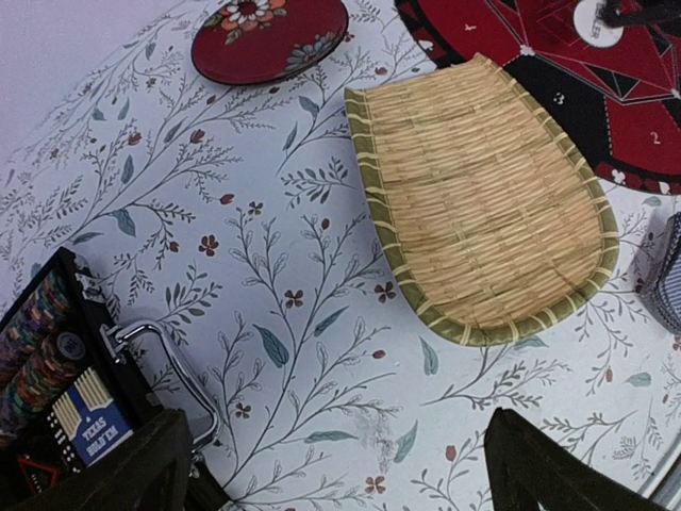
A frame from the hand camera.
The depth of the point at x=230, y=448 is 9 inches.
The depth of the point at x=309, y=95 is 12 inches.
The depth of the point at x=64, y=61 is 12 inches.
The depth of the point at x=401, y=332 is 9 inches.
The depth of the point at x=70, y=108 is 13 inches.
The depth of the point at x=381, y=163 is 9 inches.
The direct distance between the point at x=381, y=163 and the point at x=64, y=61 works out to 16 inches.
The distance from the camera to the point at x=251, y=299 comes out to 10 inches.
